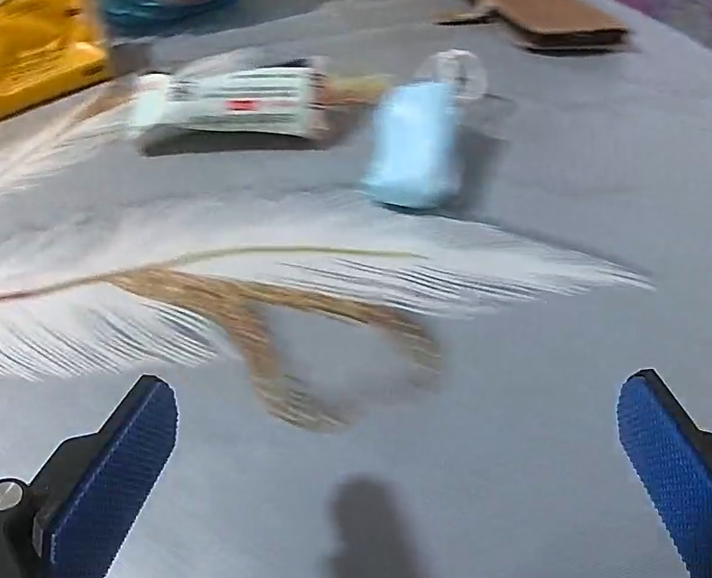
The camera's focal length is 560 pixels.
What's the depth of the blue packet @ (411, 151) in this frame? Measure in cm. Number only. 22.3
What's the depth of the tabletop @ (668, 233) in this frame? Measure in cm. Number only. 21.0
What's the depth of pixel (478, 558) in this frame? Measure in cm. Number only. 13.4
